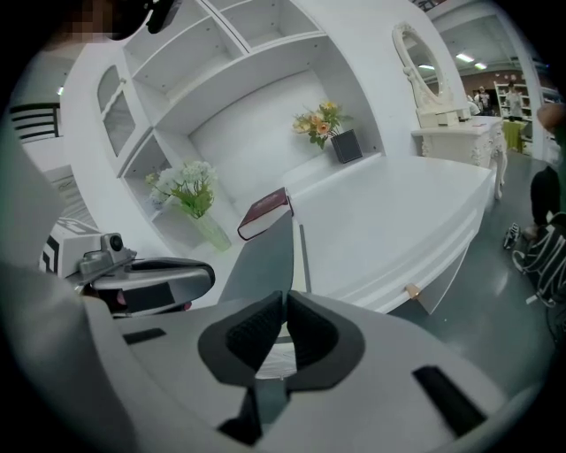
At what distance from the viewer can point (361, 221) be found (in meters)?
0.21

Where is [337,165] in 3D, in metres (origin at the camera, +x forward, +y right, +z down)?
(0.549, 0.233, -0.279)

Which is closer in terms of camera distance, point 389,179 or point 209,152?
point 389,179

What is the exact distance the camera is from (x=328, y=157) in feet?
1.98

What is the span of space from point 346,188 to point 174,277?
38.8cm

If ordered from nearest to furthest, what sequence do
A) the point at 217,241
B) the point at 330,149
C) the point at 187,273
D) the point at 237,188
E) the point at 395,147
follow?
the point at 187,273 → the point at 217,241 → the point at 395,147 → the point at 330,149 → the point at 237,188

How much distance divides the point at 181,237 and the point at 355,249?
28.97 inches

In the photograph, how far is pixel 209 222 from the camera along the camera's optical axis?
357mm

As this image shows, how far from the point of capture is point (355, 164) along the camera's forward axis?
0.44m

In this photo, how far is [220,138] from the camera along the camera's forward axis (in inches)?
21.27

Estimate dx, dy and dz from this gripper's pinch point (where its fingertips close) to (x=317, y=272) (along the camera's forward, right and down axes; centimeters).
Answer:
(6.8, 5.1, 0.9)

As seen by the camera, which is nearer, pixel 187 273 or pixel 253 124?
pixel 187 273

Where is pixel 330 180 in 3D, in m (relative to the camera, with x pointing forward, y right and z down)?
(0.452, 0.160, -0.165)

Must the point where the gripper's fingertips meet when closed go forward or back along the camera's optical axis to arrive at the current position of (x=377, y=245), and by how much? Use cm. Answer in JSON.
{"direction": "forward", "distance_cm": 5.0}

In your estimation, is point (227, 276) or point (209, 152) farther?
point (209, 152)

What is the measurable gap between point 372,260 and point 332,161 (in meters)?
0.61

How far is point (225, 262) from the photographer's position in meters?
0.34

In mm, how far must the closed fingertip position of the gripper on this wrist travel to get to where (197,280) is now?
67

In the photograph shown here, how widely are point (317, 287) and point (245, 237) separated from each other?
0.26m

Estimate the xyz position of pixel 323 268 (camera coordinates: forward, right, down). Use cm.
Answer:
(17.4, 5.1, 5.7)

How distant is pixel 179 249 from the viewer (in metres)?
0.53

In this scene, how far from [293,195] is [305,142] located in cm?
32.6

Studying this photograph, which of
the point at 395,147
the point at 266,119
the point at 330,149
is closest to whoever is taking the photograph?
the point at 395,147

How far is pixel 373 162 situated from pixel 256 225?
46.7 cm

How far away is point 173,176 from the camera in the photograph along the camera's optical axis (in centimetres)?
23.6

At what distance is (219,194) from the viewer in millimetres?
595

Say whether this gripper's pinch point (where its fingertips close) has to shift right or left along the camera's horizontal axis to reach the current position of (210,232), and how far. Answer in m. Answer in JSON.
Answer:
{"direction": "left", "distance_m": 0.213}
